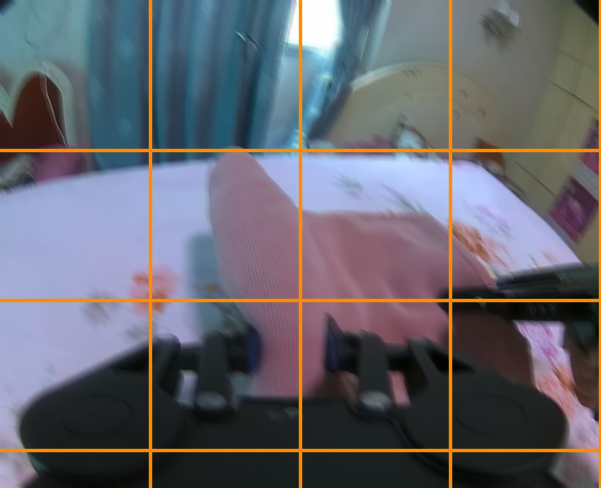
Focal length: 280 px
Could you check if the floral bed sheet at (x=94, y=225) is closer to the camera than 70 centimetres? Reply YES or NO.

YES

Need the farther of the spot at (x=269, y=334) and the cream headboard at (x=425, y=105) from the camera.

The cream headboard at (x=425, y=105), I'd say.

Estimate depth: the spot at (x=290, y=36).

I'd estimate 96.9 centimetres.

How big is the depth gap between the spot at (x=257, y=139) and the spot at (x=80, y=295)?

The gap is 95.8 centimetres.

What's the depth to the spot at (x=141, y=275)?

Somewhere near 26.3 centimetres.

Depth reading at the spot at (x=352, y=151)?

About 138.5 centimetres.

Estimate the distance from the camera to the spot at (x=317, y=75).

Approximately 113.3 centimetres.

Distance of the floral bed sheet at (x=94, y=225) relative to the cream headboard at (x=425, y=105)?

My estimate is 166.7 centimetres.

